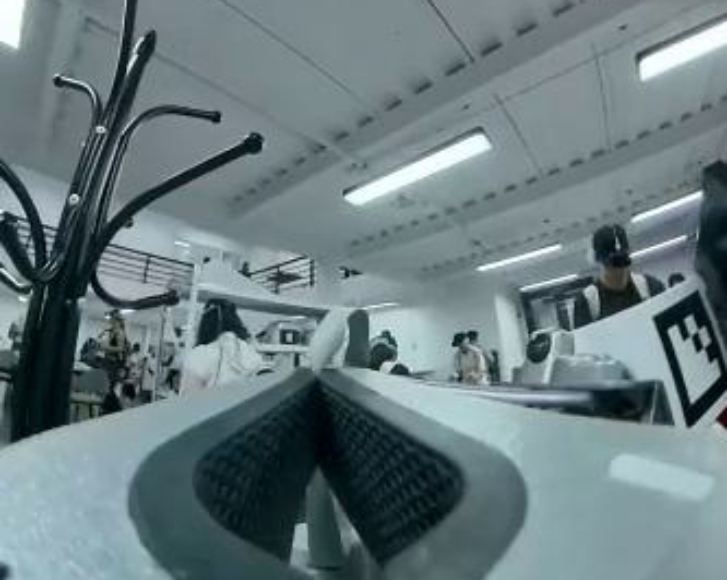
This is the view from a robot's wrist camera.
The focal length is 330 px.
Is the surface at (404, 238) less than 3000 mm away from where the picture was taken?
No
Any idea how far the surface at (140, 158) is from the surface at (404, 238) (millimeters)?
About 3088 mm, straight-line.
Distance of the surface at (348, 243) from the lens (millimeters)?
The camera is 4284 mm from the surface at (348, 243).
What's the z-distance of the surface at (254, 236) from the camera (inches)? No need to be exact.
136 in or so.
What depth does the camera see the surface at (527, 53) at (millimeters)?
1484 mm from the camera.
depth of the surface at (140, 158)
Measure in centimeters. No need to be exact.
Around 226 cm.
